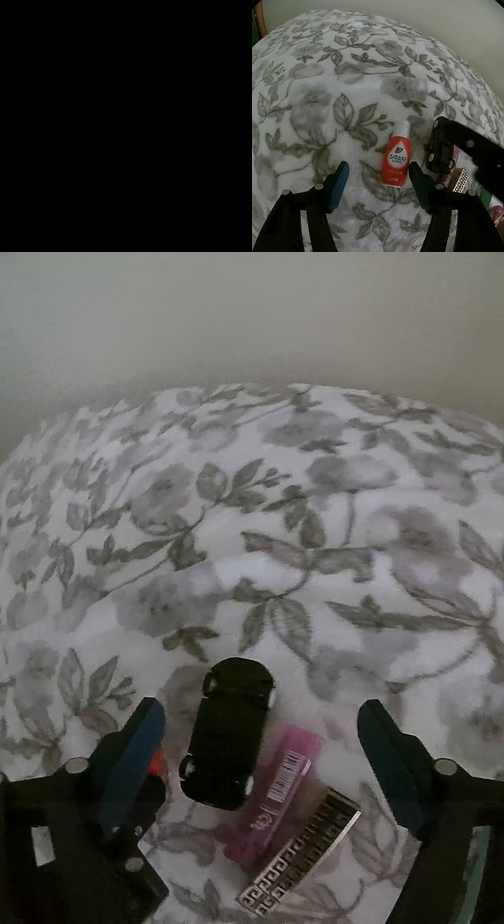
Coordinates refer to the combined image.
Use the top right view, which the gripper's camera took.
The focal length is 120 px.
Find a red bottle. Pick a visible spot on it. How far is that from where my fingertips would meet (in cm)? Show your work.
Where the fingertips would meet: at (377, 164), depth ≈ 13.1 cm
Red bottle: at (394, 162), depth ≈ 11.6 cm
Ahead = object depth - fingertip depth = 11.6 - 13.1 = -1.5 cm
Right of the fingertips ≈ 1.7 cm
Down from the fingertips ≈ -0.6 cm
Distance = √(ahead² + right² + down²) = √((-1.5)² + 1.7² + (-0.6)²) = 2.3 cm
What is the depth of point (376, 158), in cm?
13.1
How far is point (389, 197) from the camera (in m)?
0.12
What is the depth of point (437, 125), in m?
0.13
